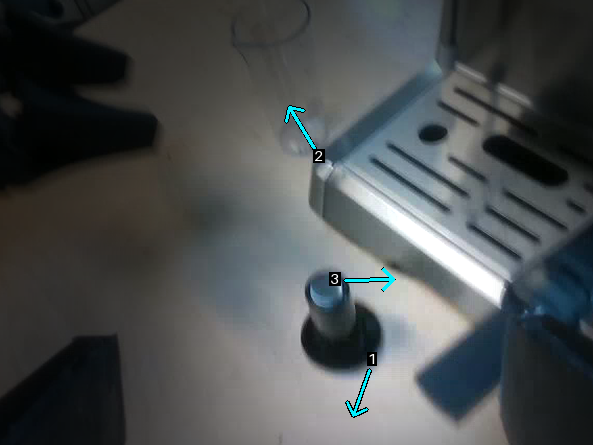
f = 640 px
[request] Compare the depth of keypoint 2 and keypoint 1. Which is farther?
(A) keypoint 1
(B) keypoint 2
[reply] (B)
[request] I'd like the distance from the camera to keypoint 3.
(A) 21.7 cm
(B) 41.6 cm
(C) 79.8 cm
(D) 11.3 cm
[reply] (B)
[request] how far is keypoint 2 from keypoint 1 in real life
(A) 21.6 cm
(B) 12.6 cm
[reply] (A)
